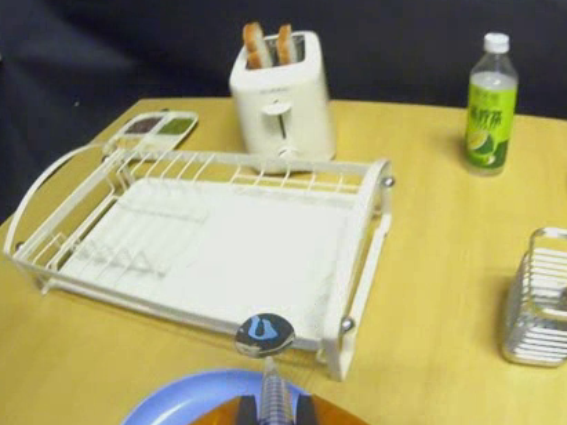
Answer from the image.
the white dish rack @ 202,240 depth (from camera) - 54.1cm
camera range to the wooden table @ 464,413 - 32.8cm
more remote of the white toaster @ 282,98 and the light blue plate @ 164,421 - The white toaster
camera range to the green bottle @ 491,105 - 50.0cm
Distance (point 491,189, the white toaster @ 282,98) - 30.3cm
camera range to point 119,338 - 44.0cm
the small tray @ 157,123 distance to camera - 79.3cm
